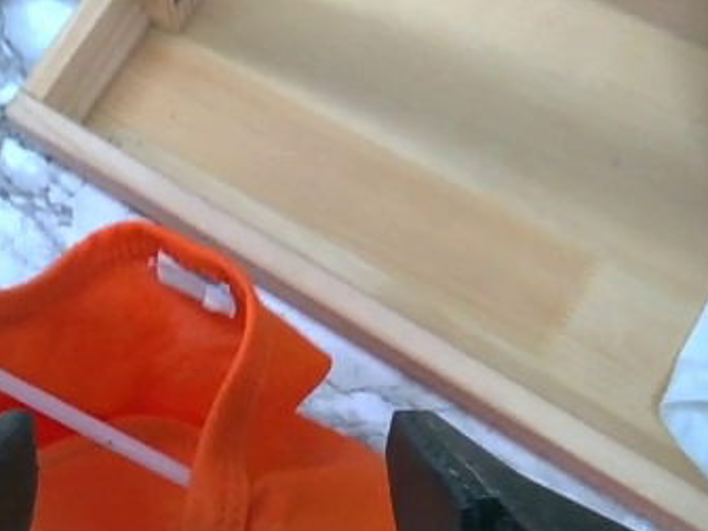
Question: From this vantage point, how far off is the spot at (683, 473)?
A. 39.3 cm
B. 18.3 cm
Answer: A. 39.3 cm

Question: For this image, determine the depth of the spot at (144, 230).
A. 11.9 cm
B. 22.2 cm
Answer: B. 22.2 cm

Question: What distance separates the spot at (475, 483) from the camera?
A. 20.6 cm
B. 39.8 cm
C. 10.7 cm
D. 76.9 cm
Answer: C. 10.7 cm

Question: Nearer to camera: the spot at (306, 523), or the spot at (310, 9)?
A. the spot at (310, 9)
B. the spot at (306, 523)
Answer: B. the spot at (306, 523)

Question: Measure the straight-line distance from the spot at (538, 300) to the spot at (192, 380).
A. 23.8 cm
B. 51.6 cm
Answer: A. 23.8 cm

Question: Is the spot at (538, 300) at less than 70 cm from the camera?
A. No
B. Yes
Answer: B. Yes

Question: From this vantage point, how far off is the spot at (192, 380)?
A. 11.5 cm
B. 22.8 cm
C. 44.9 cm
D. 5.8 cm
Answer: B. 22.8 cm

